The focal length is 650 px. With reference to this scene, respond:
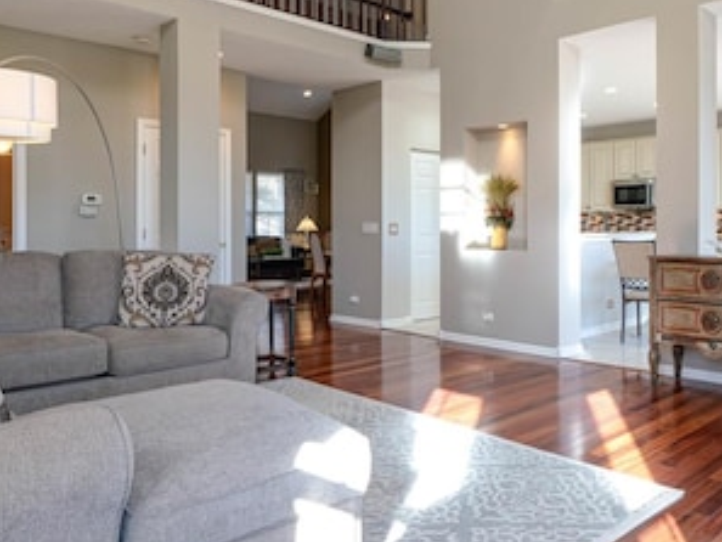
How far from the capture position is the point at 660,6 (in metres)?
4.21

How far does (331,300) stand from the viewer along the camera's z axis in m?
8.29

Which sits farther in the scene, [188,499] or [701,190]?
[701,190]

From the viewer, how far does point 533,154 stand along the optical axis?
206 inches

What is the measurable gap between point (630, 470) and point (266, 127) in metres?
10.0

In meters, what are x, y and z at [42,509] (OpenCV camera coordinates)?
(-0.59, 0.46, 1.46)

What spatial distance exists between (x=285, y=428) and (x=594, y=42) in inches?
173

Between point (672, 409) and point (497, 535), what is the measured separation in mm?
1906

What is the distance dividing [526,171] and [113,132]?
4.24m

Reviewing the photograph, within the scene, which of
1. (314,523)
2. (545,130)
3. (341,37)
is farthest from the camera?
(341,37)

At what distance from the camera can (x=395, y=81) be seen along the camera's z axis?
23.1ft

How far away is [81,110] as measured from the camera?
6.93 m

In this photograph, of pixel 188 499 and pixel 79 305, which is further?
pixel 79 305

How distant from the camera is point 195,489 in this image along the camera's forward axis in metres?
1.68

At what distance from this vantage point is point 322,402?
164 inches

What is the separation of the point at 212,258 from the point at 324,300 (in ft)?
13.5

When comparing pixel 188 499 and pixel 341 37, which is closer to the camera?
pixel 188 499

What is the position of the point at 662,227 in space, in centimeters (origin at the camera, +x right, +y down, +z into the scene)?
(217, -31, 430)

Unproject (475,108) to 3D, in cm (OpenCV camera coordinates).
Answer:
(107, -149, 576)

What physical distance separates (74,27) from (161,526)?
556 centimetres

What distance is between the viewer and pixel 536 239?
5.31 m

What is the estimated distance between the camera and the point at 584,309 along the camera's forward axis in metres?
6.17

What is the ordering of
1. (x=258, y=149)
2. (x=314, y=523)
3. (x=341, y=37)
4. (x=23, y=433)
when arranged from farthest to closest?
(x=258, y=149) → (x=341, y=37) → (x=314, y=523) → (x=23, y=433)
